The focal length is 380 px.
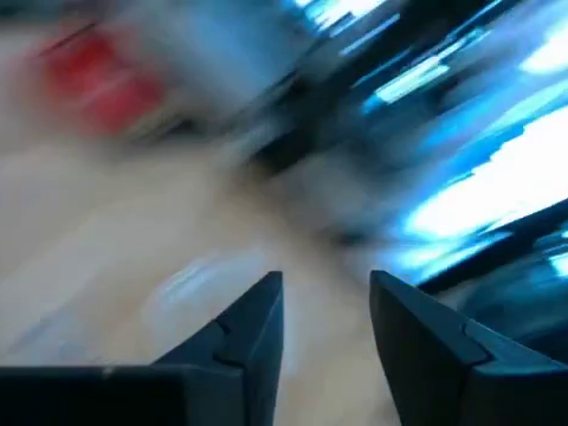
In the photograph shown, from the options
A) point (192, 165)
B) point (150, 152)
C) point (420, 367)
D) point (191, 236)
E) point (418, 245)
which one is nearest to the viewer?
point (420, 367)

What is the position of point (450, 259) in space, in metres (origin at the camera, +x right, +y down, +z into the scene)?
(0.291, 0.082, 0.663)

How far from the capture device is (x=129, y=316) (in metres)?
0.366

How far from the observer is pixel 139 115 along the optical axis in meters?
0.550

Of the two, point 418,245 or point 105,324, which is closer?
point 105,324

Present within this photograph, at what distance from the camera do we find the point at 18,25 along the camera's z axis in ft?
1.665

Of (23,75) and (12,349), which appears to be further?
(23,75)

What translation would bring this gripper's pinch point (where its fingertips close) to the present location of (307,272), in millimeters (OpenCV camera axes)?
(25, 73, 490)

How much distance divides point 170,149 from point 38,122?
17.1cm

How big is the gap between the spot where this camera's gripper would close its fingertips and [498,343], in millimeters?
51

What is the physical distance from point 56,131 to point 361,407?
19.98 inches

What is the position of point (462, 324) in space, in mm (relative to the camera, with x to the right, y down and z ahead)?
(34, 21, 72)

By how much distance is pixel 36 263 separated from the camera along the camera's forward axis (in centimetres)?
33.9

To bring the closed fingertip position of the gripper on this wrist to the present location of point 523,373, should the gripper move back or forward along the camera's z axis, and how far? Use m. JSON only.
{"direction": "back", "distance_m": 0.062}

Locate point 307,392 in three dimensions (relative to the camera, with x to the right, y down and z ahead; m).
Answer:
(0.028, 0.213, 0.452)

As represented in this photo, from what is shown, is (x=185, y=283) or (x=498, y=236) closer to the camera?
(x=185, y=283)

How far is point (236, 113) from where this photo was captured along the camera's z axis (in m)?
0.740

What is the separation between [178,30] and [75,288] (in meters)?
0.613

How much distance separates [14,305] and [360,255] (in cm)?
55.4

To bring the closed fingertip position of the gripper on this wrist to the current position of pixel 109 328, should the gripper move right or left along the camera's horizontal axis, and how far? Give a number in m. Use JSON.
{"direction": "left", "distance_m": 0.169}

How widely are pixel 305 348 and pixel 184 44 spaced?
61.9 centimetres

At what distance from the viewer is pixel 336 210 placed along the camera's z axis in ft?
2.422

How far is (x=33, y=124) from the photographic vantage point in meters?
0.429

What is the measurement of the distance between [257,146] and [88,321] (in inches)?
16.86

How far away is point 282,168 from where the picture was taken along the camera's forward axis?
688mm

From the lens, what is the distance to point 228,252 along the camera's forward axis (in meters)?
0.512

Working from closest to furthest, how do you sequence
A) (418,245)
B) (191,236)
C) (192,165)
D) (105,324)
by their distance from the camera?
1. (105,324)
2. (191,236)
3. (192,165)
4. (418,245)
